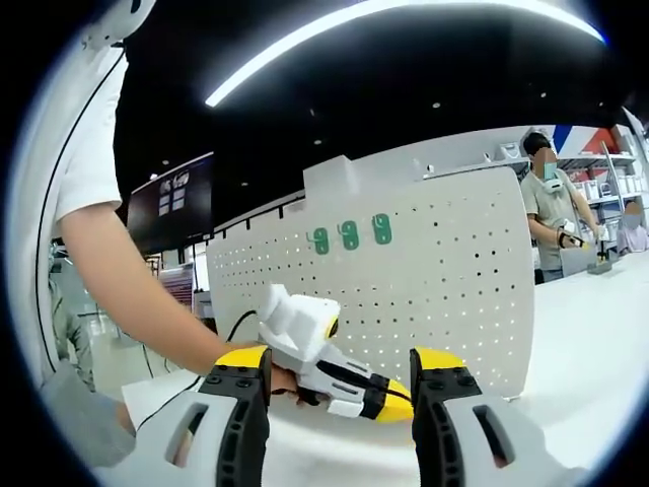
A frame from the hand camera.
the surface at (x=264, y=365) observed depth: 0.088 meters
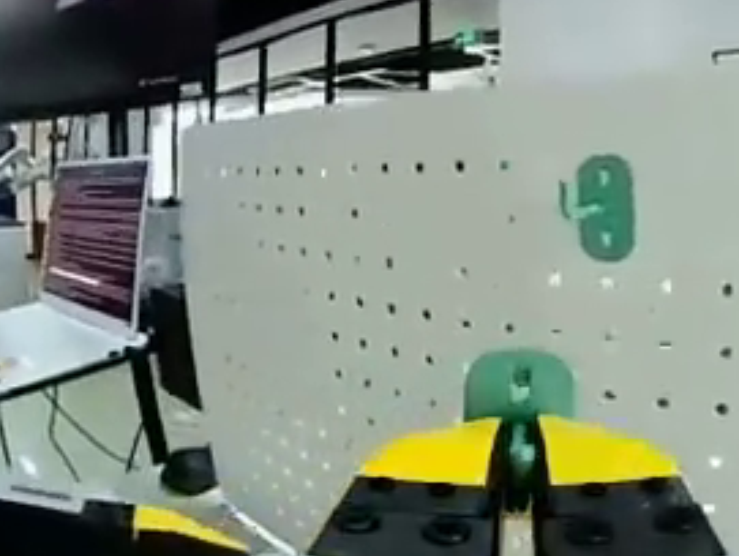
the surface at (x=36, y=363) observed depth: 0.659 meters
